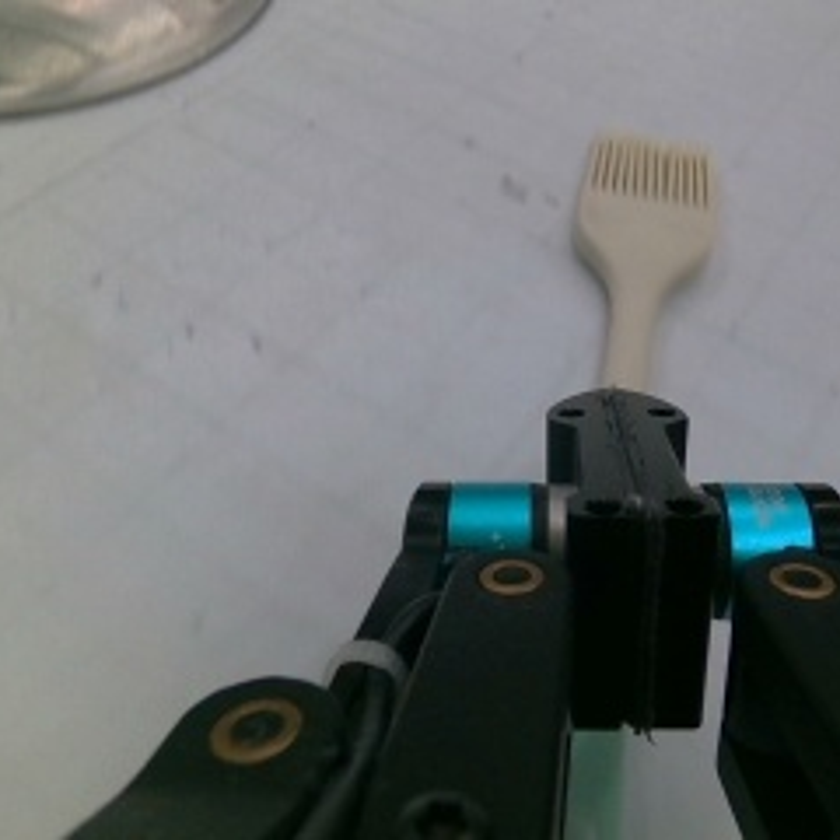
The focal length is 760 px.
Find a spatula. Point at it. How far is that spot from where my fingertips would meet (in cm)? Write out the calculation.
Where the fingertips would meet: at (600, 470), depth: about 11.4 cm
Spatula: at (645, 208), depth: about 18.4 cm
Ahead = object depth - fingertip depth = 18.4 - 11.4 = 7.0 cm
Right of the fingertips: about 1.7 cm
Down from the fingertips: about -5.9 cm
Distance = sqrt(ahead^2 + right^2 + down^2) = sqrt(7.0^2 + 1.7^2 + (-5.9)^2) = 9.3 cm
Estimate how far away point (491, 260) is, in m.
0.174
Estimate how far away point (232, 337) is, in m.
0.156
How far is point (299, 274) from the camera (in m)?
0.167
